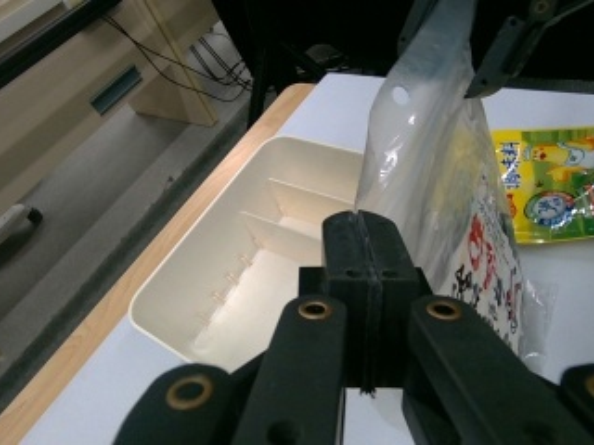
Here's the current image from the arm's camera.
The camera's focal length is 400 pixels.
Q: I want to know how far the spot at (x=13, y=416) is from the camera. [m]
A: 0.44 metres
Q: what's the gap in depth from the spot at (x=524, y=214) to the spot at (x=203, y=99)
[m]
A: 1.32 metres
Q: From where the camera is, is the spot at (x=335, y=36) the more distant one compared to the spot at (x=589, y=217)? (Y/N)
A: Y
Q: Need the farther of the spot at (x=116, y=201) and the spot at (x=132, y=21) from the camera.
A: the spot at (x=116, y=201)
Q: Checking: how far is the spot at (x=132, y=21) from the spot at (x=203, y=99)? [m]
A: 0.39 metres
